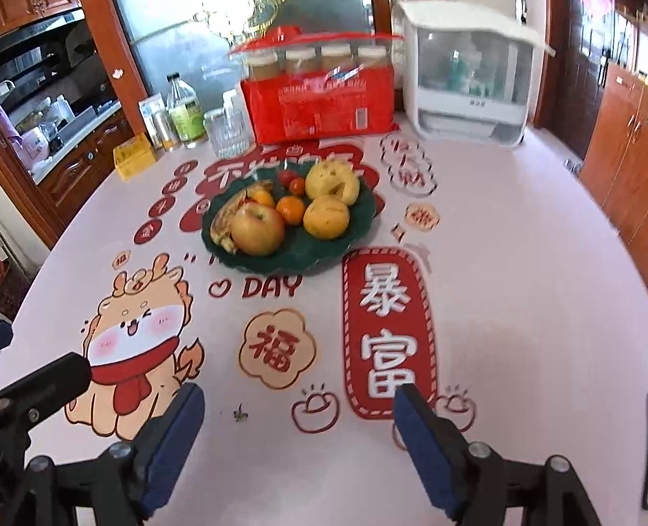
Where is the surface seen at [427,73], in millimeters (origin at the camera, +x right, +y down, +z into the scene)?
(197, -358, 472)

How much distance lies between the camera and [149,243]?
439 millimetres

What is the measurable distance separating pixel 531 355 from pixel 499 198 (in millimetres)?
273

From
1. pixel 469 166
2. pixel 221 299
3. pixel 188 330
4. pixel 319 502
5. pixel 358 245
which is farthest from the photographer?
pixel 469 166

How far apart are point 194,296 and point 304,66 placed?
1.448 feet

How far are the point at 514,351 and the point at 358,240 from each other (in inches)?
9.10

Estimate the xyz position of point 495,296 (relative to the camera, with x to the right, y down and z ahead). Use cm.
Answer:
(20.1, 3.2, 32.0)

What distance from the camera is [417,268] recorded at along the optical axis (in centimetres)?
35.5

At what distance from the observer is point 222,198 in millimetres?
449

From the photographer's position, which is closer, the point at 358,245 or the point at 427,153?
the point at 358,245

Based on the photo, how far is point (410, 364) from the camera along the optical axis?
0.278 m

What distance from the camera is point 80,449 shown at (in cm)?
22.2

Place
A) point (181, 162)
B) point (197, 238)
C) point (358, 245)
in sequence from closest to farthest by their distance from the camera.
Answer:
point (358, 245) → point (197, 238) → point (181, 162)

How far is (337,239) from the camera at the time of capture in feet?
1.253

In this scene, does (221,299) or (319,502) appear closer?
(319,502)

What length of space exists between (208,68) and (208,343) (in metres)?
0.686

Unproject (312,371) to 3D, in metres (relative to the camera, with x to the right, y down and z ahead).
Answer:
(-0.010, 0.103, 0.282)

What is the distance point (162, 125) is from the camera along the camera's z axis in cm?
63.5

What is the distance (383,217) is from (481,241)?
14.0 cm

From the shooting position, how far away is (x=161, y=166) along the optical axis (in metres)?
0.630

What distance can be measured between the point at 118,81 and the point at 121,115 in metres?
1.264

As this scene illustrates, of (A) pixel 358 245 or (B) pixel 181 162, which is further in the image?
(B) pixel 181 162

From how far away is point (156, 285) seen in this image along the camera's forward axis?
377 millimetres
